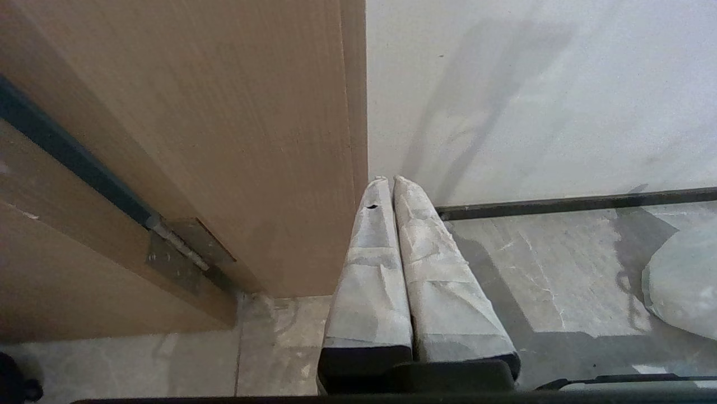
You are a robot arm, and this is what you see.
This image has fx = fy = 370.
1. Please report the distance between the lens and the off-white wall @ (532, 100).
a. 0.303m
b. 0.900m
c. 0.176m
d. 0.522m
d
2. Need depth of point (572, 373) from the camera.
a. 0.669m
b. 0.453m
a
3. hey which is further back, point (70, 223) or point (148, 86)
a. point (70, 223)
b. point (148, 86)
a
